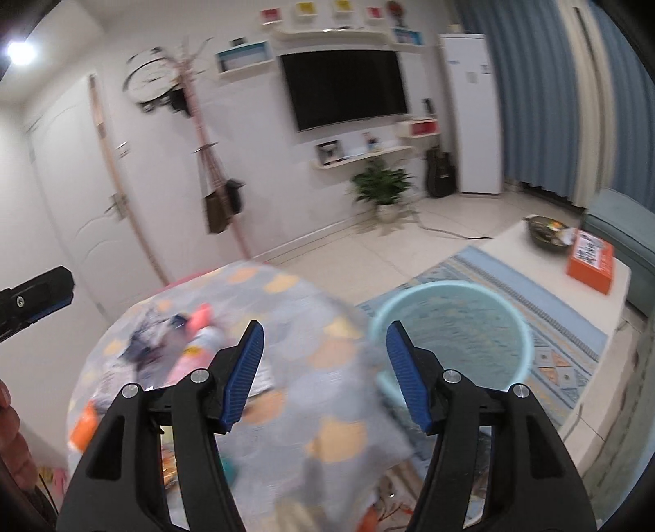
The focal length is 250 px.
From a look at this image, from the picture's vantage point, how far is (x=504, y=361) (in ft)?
1.097

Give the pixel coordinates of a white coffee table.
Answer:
[546, 270]

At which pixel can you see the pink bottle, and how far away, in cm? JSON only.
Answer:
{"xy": [193, 352], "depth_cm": 25.0}

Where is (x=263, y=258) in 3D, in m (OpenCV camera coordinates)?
(-0.519, -0.059, 1.986)

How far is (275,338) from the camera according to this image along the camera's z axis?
1.012ft

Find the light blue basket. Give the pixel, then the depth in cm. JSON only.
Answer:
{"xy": [450, 331], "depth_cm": 47.0}

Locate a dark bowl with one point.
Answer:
[545,231]

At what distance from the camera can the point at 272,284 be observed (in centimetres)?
40.0

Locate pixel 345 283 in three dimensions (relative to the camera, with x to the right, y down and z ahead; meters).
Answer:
(0.108, 0.105, 1.545)

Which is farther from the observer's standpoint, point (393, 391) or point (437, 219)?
point (437, 219)

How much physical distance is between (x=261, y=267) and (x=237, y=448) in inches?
12.45

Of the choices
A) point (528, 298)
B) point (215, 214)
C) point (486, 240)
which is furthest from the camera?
point (486, 240)

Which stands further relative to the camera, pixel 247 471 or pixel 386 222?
pixel 386 222

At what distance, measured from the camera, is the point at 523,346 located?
0.276 m

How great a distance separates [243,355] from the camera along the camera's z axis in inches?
3.54

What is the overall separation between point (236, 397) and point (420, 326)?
1.519ft

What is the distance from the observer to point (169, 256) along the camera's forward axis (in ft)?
5.427

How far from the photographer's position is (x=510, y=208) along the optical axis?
1876 millimetres

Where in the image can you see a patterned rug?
[553,327]

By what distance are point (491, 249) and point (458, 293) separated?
2.031 feet

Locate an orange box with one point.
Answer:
(590, 262)

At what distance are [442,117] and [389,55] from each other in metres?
0.891

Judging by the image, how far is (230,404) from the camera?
0.067 metres
